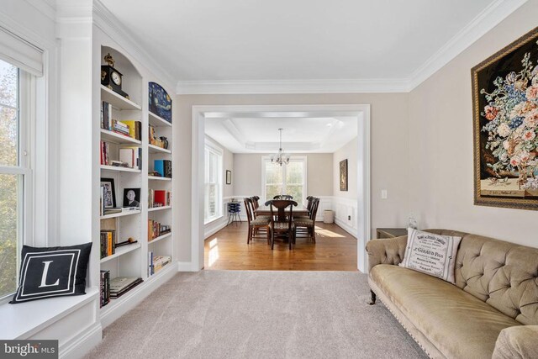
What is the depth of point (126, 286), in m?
2.332
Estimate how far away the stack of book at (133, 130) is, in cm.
243.0
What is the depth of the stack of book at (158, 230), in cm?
286.5
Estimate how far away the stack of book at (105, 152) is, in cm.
209.2
